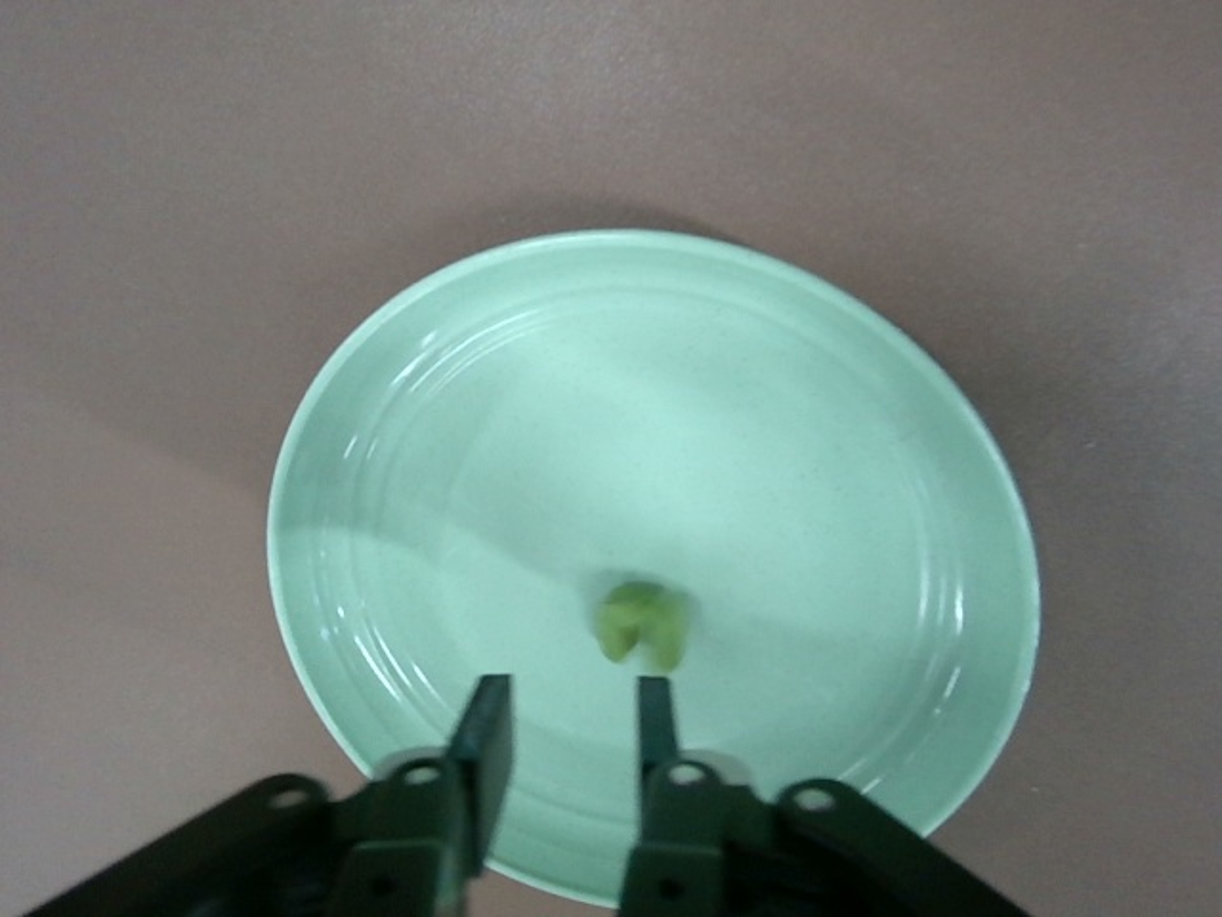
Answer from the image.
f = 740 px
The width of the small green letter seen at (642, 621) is 2.8 centimetres.
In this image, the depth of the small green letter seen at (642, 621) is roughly 19.9 centimetres.
